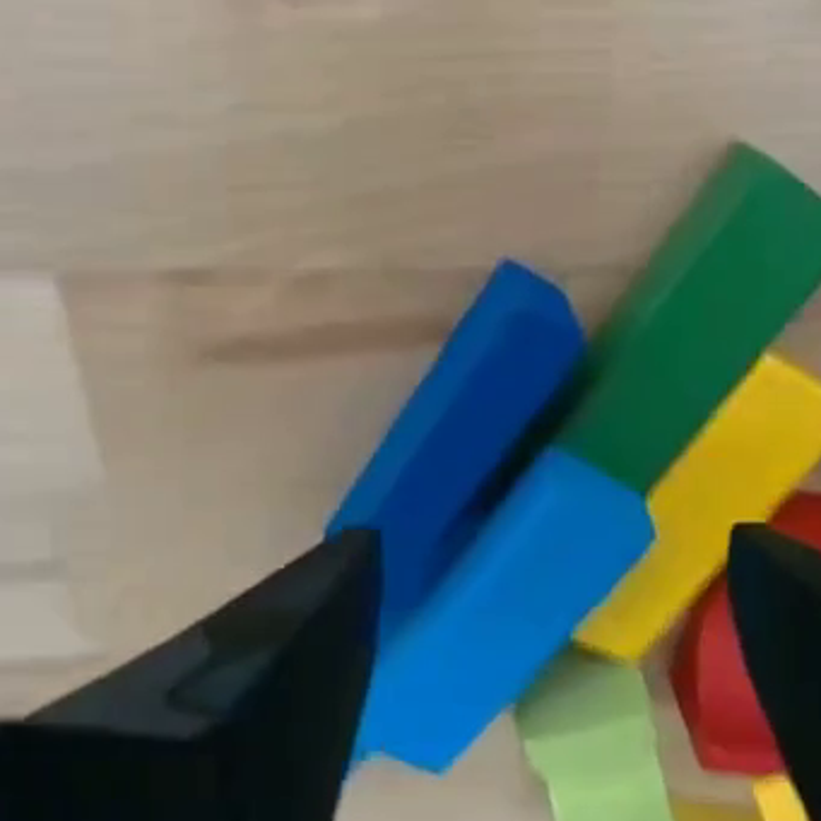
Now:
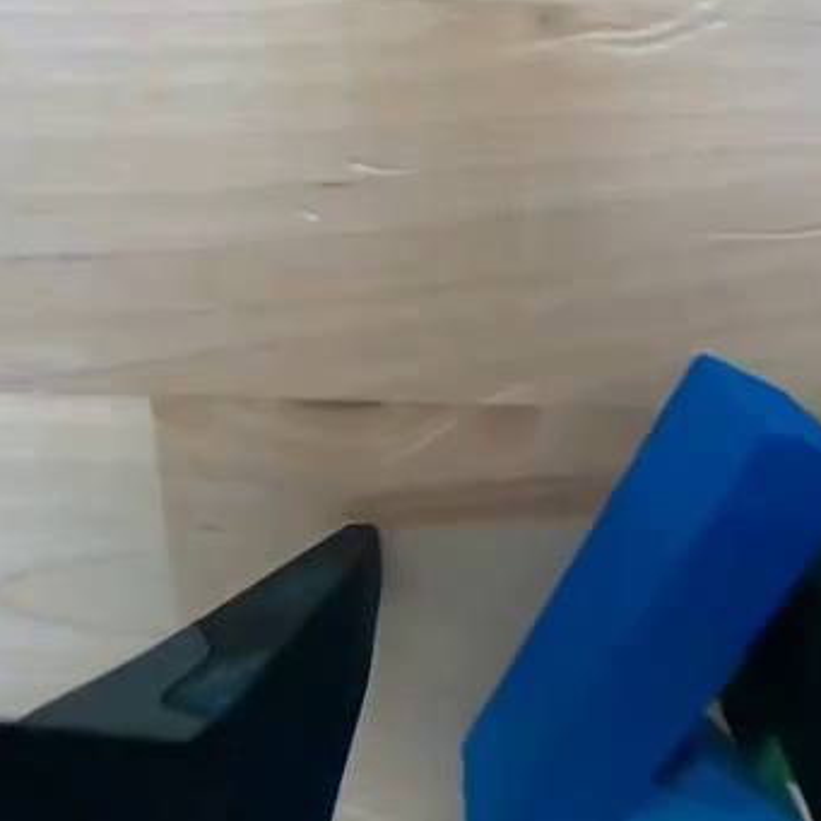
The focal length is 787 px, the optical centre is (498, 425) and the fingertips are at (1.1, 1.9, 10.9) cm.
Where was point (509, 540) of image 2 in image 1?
[329, 370]
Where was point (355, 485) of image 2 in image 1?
[213, 333]
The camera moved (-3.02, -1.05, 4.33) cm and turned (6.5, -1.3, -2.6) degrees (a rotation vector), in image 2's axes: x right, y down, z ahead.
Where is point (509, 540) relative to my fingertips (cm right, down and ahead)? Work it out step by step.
In image 1: (329, 370)
Lens distortion: small
Without the rotation = (329, 370) rotated by (-6.5, 1.3, 2.6) degrees = (349, 452)
Parallax in x = 349 - 509 = -160 px
Pixels from centre = 349 - 498 = -149 px
Depth = (focal length · move right - pixels from centre · move ahead) / parallax = (787 · (-3.02) - (-149) · 4.33) / (-160) = (-2376.74 - (-645.17)) / (-160) = -1731.57 / (-160) = 10.8 cm
Right of the camera = (x - centre x) · depth / focal length = (509 - 498) · 10.8 / 787 = 0.2 cm
Down from the camera = (y - centre y) · depth / focal length = (540 - 425) · 10.8 / 787 = 1.6 cm
From the fingertips = (right, down, depth) - fingertips = (0.2, 1.6, 10.8) - (1.1, 1.9, 10.9) = (-0.9, -0.3, -0.1) cm
Is that point where the fingertips would close? yes
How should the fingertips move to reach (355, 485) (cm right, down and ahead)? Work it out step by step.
In image 1: (213, 333)
Lens distortion: small
Without the rotation = (213, 333) rotated by (-6.5, 1.3, 2.6) degrees = (238, 411)
Parallax in x = 238 - 355 = -117 px
Pixels from centre = 238 - 498 = -260 px
Depth = (focal length · move right - pixels from centre · move ahead) / parallax = (787 · (-3.02) - (-260) · 4.33) / (-117) = (-2376.74 - (-1125.8)) / (-117) = -1250.94 / (-117) = 10.7 cm
Right of the camera = (x - centre x) · depth / focal length = (355 - 498) · 10.7 / 787 = -1.9 cm
Down from the camera = (y - centre y) · depth / focal length = (485 - 425) · 10.7 / 787 = 0.8 cm
From the fingertips = (right, down, depth) - fingertips = (-1.9, 0.8, 10.7) - (1.1, 1.9, 10.9) = (-3.0, -1.1, -0.2) cm
Is that point where the fingertips would close? maybe
